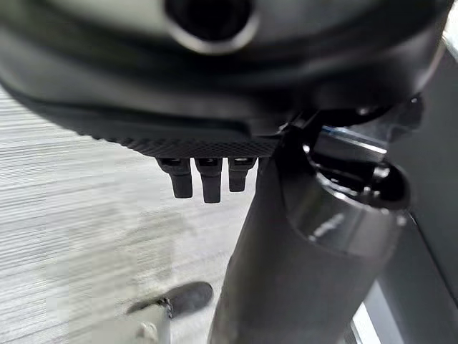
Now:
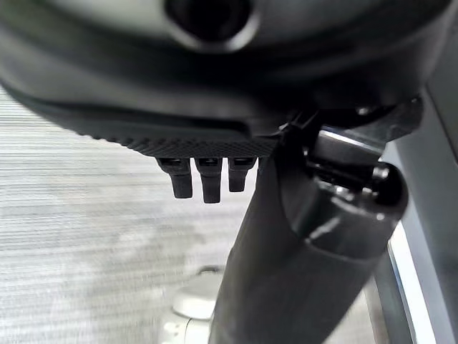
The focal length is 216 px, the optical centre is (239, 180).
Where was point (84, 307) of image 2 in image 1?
out of view
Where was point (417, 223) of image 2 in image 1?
[384, 294]
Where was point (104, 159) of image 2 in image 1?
[19, 315]
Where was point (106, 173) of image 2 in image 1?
[26, 332]
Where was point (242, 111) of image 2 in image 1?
on the gripper
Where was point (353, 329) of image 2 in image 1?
out of view
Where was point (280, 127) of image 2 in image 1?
on the gripper
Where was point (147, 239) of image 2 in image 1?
out of view
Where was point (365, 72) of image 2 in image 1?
on the gripper
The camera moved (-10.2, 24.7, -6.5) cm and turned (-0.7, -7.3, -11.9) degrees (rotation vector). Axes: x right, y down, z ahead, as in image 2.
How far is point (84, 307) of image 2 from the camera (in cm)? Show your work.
In image 1: out of view, so can't triangulate
Estimated depth ≈ 50.7 cm
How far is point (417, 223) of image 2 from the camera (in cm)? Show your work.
In image 1: (384, 294)
Lens distortion: small
Corrected for the turn = (384, 294) rotated by (0.7, 7.3, 11.9) degrees = (396, 334)
Shift in y = 334 − 223 = 111 px
Pixels from centre = 334 − 180 = 154 px
Depth = (focal length × move down − pixels from centre × move ahead) / shift = (216 × 24.7 − 154 × (-6.5)) / 111 = (5335.2 − (-1001)) / 111 = 6336.2 / 111 = 57.1 cm
